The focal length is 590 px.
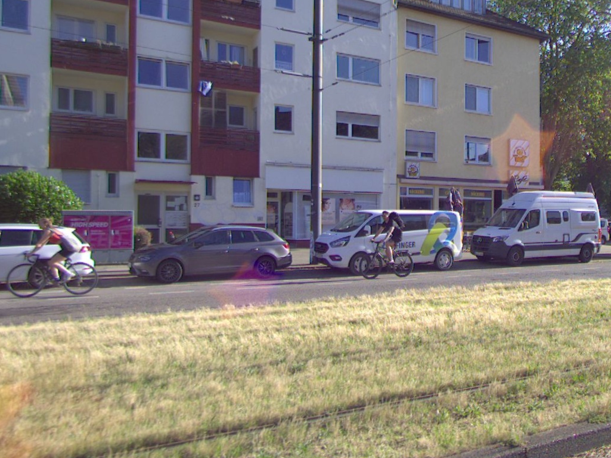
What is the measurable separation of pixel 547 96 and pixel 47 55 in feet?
102

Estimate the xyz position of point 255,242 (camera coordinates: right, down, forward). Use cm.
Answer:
(-137, 38, 1752)

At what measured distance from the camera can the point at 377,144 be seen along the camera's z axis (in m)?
29.5

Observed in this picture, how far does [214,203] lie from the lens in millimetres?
26475

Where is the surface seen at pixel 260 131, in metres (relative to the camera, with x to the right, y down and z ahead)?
(-1.93, -4.25, 27.17)

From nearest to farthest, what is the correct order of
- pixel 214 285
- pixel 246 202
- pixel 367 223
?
pixel 214 285
pixel 367 223
pixel 246 202

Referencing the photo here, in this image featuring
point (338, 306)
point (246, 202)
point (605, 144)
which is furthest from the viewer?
point (605, 144)

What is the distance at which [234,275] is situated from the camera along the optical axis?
17.1m

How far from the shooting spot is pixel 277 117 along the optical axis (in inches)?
1205

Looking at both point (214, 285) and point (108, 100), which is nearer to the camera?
point (214, 285)

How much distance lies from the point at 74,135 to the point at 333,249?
12.0 metres

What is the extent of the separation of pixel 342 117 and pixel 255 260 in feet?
43.4

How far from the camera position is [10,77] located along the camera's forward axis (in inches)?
934

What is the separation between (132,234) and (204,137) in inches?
273

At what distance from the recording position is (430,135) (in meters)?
31.4

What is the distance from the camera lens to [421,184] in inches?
1336

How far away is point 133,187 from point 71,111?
3.70 m

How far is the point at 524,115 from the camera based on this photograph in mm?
33991

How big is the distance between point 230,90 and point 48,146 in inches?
310

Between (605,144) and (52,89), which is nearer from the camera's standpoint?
(52,89)

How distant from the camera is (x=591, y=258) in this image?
21836 millimetres

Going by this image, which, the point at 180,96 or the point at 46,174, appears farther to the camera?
the point at 180,96

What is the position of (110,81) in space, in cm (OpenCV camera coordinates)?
(-792, -592, 2612)
